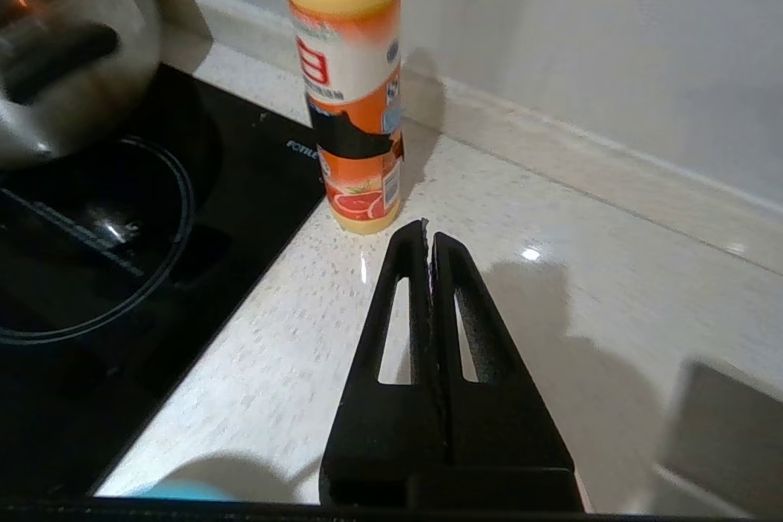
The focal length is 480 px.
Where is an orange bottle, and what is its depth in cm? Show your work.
Pixel: (352, 113)
Endpoints: (308, 111), (402, 109)
Span in pixels = sqrt((402 - 308)**2 + (111 - 109)**2) = 94 px
Actual span ~ 5.2 cm
Depth = focal length * actual span / span in pixels = 480 * 5.2 / 94 = 26.6 cm
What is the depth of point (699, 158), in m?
0.348
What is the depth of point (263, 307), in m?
0.338
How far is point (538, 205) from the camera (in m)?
0.371
